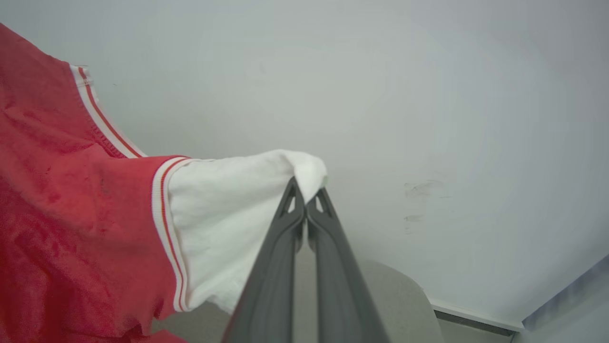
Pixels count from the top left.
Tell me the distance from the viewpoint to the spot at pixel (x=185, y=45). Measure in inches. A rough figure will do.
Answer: I'd estimate 21 in.
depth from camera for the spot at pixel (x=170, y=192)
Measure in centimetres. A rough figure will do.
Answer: It's about 14 cm away.
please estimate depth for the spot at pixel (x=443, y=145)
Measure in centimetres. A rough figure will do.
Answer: It's about 52 cm away.
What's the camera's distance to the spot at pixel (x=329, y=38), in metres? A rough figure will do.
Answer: Somewhere near 0.47 m.
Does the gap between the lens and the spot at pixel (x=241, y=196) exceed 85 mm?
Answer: yep
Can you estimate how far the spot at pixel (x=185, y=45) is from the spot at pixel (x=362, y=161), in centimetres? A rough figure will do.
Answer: Somewhere around 50 cm.
